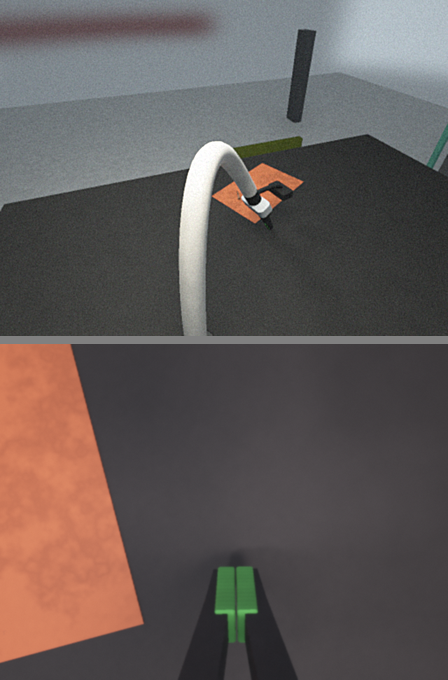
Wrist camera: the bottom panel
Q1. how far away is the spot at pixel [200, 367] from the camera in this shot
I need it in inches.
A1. 4.7

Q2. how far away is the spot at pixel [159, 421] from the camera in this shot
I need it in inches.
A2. 4.7

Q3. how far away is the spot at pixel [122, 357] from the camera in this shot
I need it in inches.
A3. 4.7

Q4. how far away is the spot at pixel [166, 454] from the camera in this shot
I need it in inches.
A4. 4.7

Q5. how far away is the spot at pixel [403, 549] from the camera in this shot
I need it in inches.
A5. 4.9

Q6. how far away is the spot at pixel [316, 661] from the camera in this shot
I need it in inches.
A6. 4.9

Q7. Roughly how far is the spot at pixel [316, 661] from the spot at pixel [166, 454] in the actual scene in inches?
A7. 5.1

